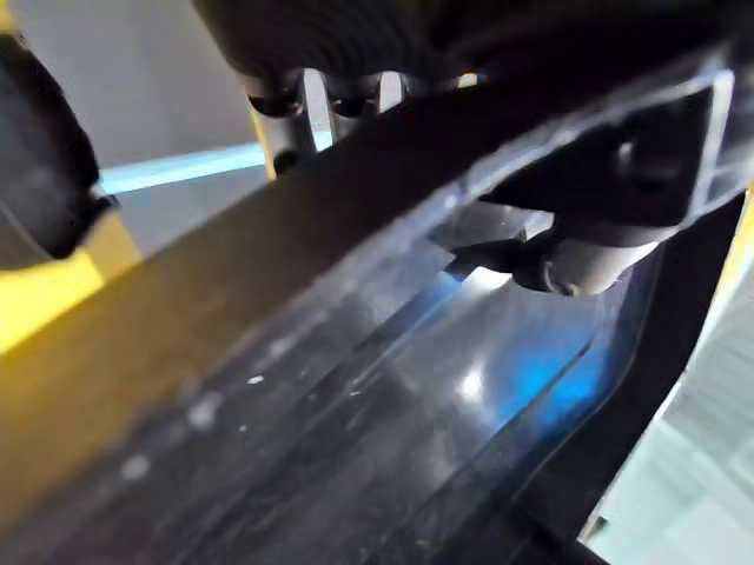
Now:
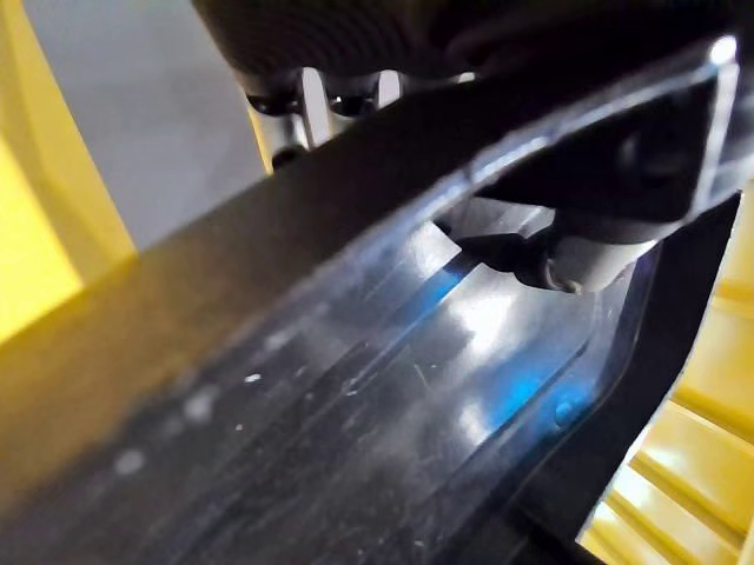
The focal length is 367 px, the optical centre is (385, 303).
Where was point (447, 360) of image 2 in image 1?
moved
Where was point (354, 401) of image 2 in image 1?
moved
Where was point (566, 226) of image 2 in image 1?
on the gripper
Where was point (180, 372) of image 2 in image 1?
on the gripper
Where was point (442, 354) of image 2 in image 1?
moved
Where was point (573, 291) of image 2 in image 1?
on the gripper
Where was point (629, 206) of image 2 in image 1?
on the gripper
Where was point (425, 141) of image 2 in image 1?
on the gripper
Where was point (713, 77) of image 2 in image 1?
on the gripper
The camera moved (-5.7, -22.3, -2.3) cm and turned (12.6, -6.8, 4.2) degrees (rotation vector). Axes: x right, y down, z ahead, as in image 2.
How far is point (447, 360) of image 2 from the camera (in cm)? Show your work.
Match in image 1: it moved, so can't triangulate
Depth by eye: about 11.4 cm
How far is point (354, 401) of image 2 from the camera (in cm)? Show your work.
Match in image 1: it moved, so can't triangulate
Depth by eye: about 10.2 cm
